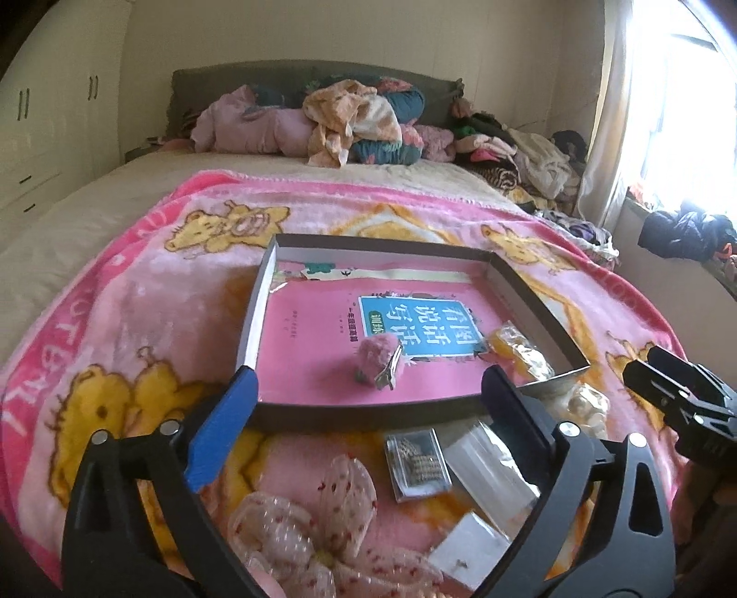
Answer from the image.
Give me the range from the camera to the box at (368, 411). 0.157 metres
